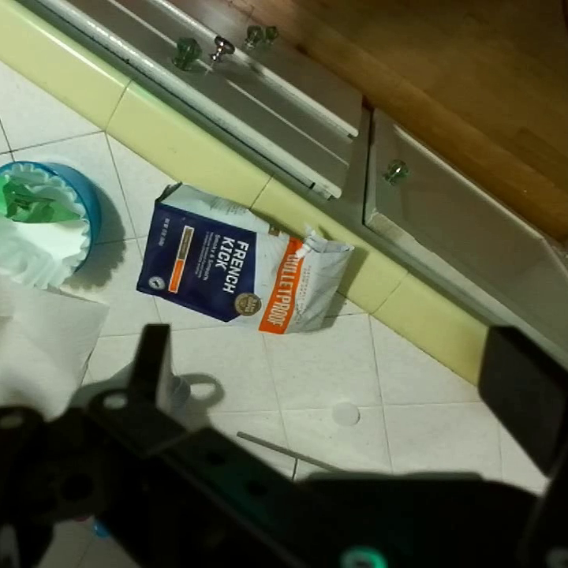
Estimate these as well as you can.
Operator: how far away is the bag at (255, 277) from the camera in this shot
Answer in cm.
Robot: 50.1 cm
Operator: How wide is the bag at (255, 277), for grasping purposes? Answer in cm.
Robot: 10.0 cm
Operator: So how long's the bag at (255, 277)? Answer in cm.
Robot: 17.2 cm
